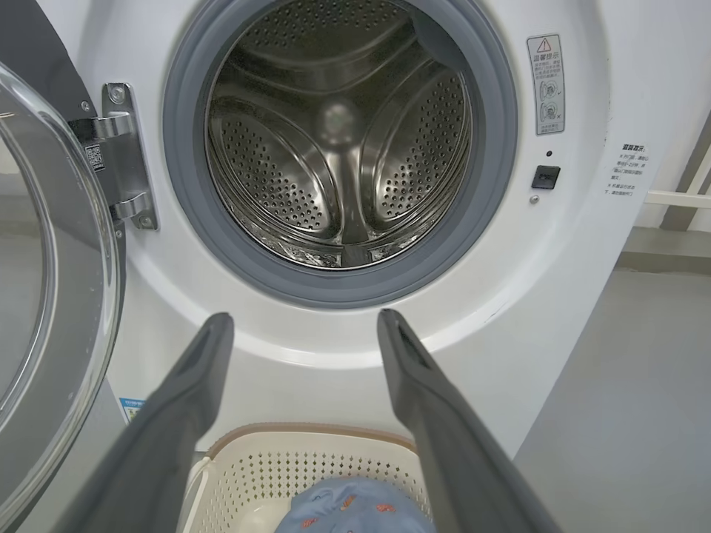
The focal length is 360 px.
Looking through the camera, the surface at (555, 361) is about 45.7cm away.
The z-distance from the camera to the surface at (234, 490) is 46.0cm.
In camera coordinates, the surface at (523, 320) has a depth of 42.4cm.
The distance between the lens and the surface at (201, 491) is 38.7cm.
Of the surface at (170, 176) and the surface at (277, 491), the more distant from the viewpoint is the surface at (277, 491).
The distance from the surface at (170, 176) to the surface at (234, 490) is 39.9cm.
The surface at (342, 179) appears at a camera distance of 68.1cm.
